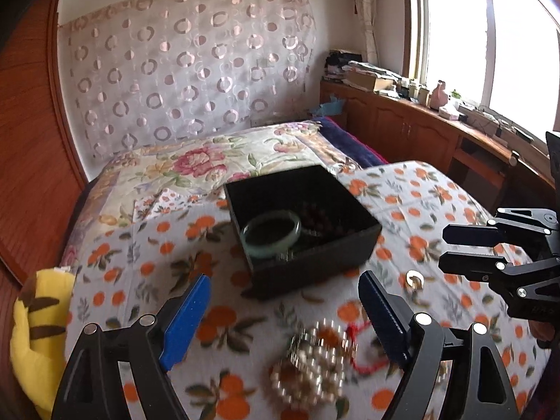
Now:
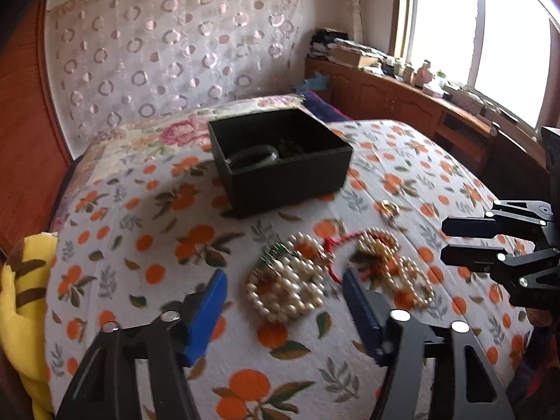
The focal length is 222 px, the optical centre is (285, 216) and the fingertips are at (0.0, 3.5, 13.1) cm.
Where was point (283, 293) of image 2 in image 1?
[305, 386]
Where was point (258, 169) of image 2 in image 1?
[282, 263]
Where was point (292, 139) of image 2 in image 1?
[315, 202]
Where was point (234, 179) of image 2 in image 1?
[257, 274]
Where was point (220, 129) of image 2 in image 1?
[237, 194]
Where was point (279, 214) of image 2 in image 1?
[302, 295]
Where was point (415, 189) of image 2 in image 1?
[439, 251]
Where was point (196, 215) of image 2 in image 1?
[215, 292]
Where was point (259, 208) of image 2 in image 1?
[281, 289]
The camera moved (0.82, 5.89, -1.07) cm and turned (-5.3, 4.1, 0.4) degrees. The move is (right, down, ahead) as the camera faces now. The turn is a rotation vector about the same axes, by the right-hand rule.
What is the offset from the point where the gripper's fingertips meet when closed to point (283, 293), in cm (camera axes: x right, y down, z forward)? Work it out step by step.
Same point in image 1: (305, 386)
Lens distortion: too large to triangulate
Estimated depth: about 15.4 cm
Right of the camera: about -0.2 cm
Down from the camera: about 5.6 cm
Offset = (right, down, depth) - fingertips = (-0.2, 5.6, 15.4) - (0.0, 3.5, 13.1) = (-0.2, 2.1, 2.3) cm
Between the fingers? no
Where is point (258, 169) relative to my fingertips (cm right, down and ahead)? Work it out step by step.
Same point in image 1: (282, 263)
Lens distortion: small
With the camera's turn undone = (282, 263) rotated by (5.3, -4.1, -0.4) degrees = (266, 242)
Parallax in y = 242 - 169 = 73 px
Pixels from centre = 242 - 216 = 26 px
Depth = (focal length * move down - pixels from centre * move ahead) / parallax = (222 * 5.89 - 26 * (-1.07)) / 73 = (1307.58 - (-27.82)) / 73 = 1335.4 / 73 = 18.3 cm
Right of the camera = (x - centre x) * depth / focal length = (258 - 285) * 18.3 / 222 = -2.2 cm
Down from the camera = (y - centre y) * depth / focal length = (169 - 216) * 18.3 / 222 = -3.9 cm
Offset = (right, down, depth) - fingertips = (-2.2, -3.9, 18.3) - (0.0, 3.5, 13.1) = (-2.2, -7.4, 5.2) cm
Between the fingers? no
